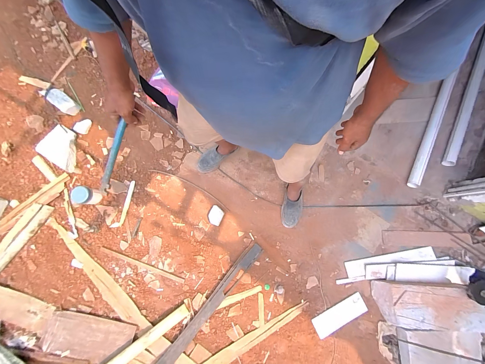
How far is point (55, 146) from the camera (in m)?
1.23
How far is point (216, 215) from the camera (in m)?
1.19
